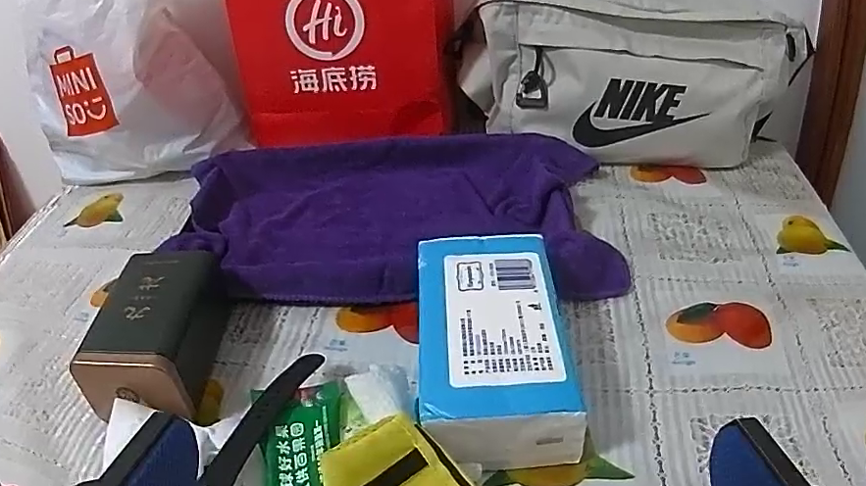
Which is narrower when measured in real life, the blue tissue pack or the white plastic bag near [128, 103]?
The blue tissue pack

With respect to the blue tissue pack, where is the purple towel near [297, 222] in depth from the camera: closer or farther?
Farther

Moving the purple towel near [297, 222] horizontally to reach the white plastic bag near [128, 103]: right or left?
Left

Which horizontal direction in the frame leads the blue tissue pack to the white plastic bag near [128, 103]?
Left

